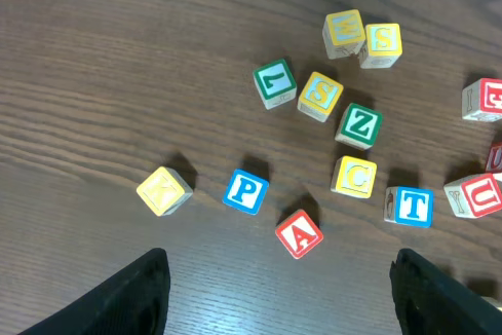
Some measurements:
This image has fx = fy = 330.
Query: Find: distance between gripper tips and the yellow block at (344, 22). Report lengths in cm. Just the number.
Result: 25.7
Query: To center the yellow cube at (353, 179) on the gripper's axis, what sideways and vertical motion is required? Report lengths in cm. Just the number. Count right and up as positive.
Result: (6.3, -7.1)
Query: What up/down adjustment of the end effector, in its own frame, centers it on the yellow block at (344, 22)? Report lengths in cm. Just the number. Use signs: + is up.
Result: 4.4
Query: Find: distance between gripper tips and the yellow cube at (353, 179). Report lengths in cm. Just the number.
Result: 19.3
